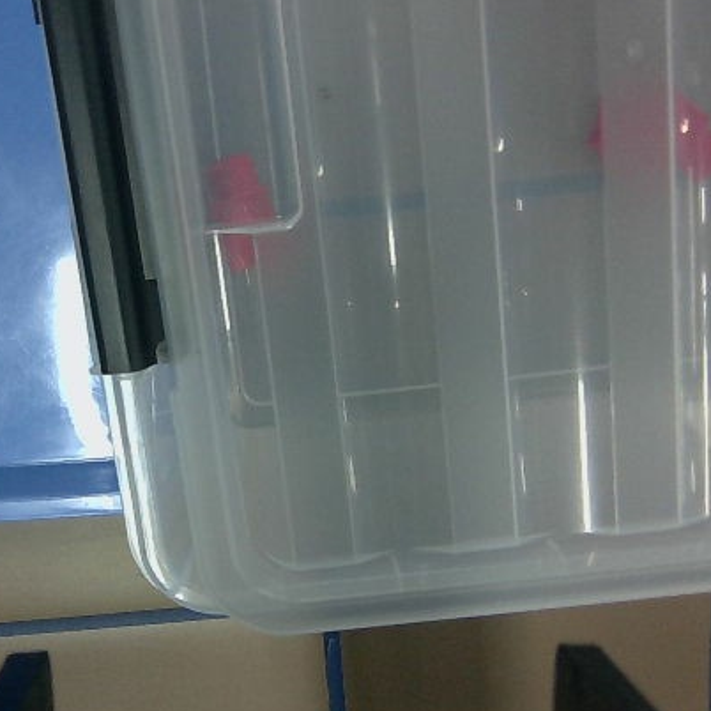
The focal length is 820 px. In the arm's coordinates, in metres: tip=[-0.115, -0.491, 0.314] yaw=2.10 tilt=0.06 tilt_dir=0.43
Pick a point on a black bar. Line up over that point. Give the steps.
Black bar: at (98, 174)
Going straight down, the gripper lands at: (262, 376)
Error right in the image ≈ -0.059 m
Error up in the image ≈ 0.104 m
Image right, in the arm's axes = (cos(yaw), sin(yaw)) = (cos(2.10), sin(2.10)) = (-0.505, 0.863)
Image up, in the arm's axes = (-sin(yaw), cos(yaw)) = (-0.863, -0.505)
Move = error right · image right + error up · image up = -0.059 · (-0.505, 0.863) + 0.104 · (-0.863, -0.505) = (-0.060, -0.103) m
Goal = tip + move = (-0.115, -0.491) + (-0.060, -0.103) = (-0.175, -0.594) m
Length of the move = √((-0.060)² + (-0.103)²) = 0.119 m
Lined up before the move (within 0.02 m)? 0.119 ≥ 0.02, so no
